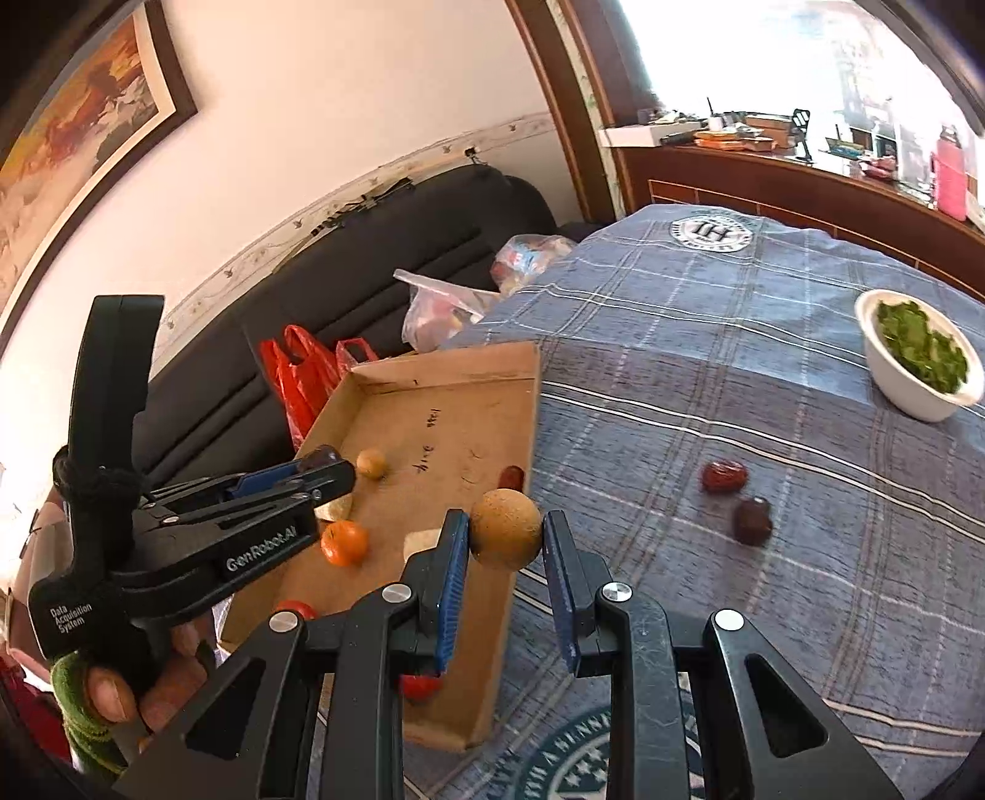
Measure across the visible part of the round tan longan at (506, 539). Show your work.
Real size ≈ 2.6 cm
Opposite edges: (506, 488), (506, 570)
Size in pixels = 570 − 488 = 82 px
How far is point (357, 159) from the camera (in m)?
1.003
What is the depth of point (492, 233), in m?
1.093
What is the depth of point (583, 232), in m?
1.134
